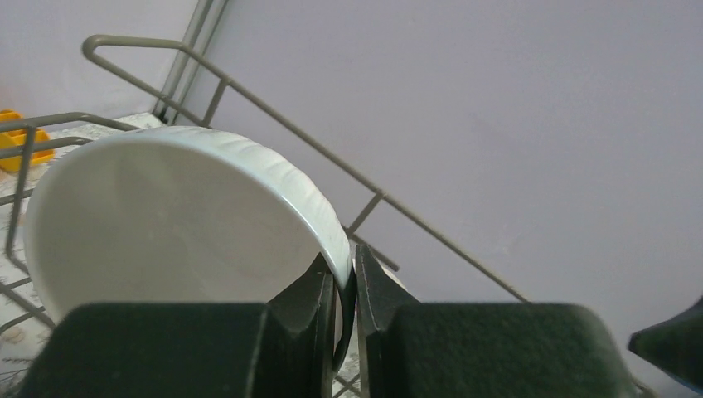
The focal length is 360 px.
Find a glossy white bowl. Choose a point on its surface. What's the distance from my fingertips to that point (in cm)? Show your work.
Where the fingertips would meet: pixel (348, 247), depth ~ 14.9 cm
Glossy white bowl: pixel (176, 215), depth ~ 15.7 cm
Forward = object depth - fingertip depth = 15.7 - 14.9 = 0.8 cm
Right of the fingertips ~ -7.6 cm
Down from the fingertips ~ -1.3 cm
Straight-line distance = sqrt(forward**2 + right**2 + down**2) = sqrt(0.8**2 + (-7.6)**2 + (-1.3)**2) = 7.8 cm
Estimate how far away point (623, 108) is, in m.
0.487
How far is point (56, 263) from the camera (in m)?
0.132
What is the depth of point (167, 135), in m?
0.106
